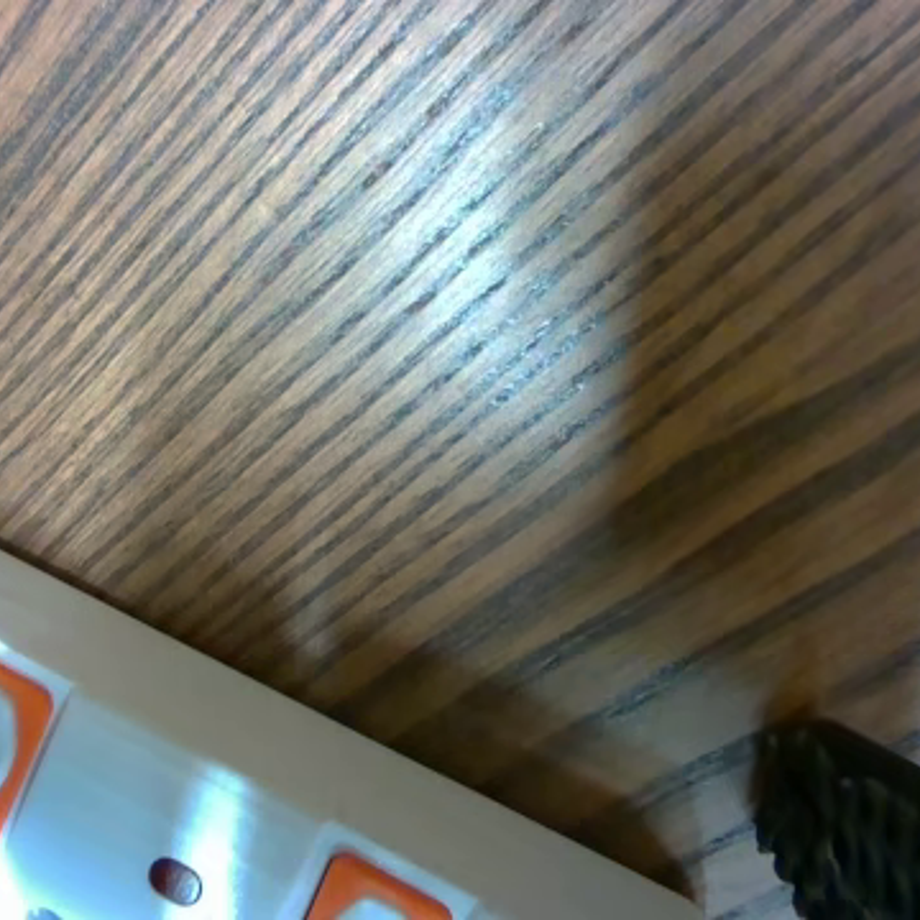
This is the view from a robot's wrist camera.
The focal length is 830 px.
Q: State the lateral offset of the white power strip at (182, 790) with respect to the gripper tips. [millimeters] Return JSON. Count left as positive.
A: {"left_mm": 24}
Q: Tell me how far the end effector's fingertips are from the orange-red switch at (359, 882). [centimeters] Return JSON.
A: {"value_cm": 1.4}
